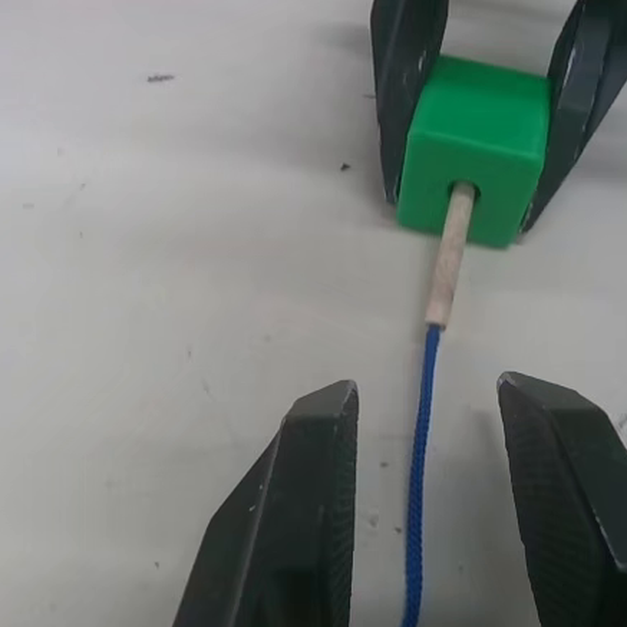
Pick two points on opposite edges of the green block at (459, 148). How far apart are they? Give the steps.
True size ≈ 2.8 cm
Endpoints: (408, 136), (542, 167)
Size in the image = √((542 − 408)² + (167 − 136)²) = 138 px
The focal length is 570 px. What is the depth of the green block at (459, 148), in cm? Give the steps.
Distance from the camera = focal length × true size / size in the image = 570 × 2.8 / 138 = 11.6 cm
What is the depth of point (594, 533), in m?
0.060
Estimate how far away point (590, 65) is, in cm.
12.0
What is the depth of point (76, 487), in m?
0.100
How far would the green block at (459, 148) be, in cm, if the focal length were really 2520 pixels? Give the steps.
Distance from the camera = focal length × true size / size in the image = 2520 × 2.8 / 138 = 51.1 cm
